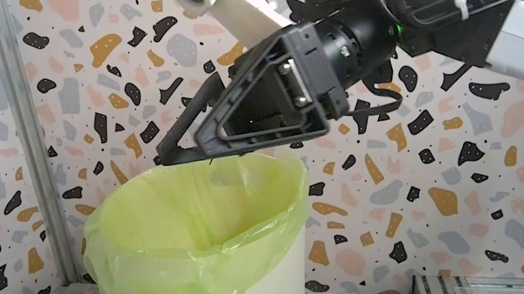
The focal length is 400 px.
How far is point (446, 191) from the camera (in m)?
0.722
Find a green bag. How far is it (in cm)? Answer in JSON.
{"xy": [197, 228], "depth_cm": 65.4}
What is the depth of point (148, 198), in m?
0.595
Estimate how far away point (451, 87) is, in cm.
66.7
